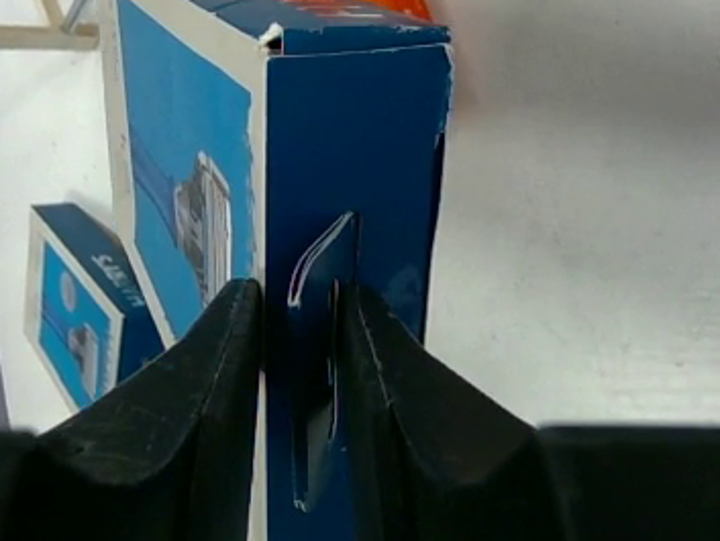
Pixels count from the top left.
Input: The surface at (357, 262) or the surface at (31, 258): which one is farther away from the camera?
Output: surface at (31, 258)
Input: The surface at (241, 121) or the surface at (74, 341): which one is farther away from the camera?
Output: surface at (74, 341)
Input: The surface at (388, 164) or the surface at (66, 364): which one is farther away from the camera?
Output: surface at (66, 364)
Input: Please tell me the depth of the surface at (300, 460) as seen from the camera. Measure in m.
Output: 0.152
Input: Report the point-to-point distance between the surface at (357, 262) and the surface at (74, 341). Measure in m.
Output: 0.461
